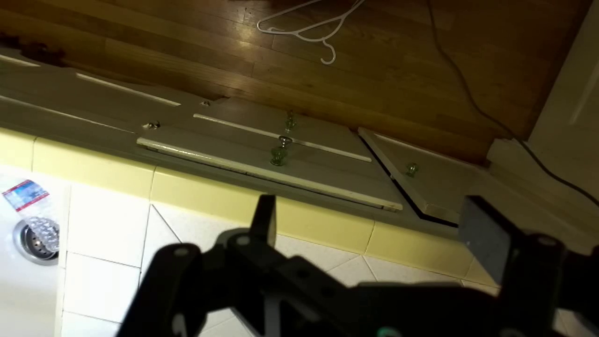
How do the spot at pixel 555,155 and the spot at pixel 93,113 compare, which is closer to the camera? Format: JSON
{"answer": "spot at pixel 93,113"}

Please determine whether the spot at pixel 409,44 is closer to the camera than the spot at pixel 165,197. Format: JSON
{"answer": false}

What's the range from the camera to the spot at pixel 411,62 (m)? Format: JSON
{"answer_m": 1.096}

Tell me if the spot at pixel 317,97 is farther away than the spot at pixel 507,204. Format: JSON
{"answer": true}

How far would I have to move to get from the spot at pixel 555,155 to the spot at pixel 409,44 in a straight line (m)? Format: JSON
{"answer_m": 0.529}

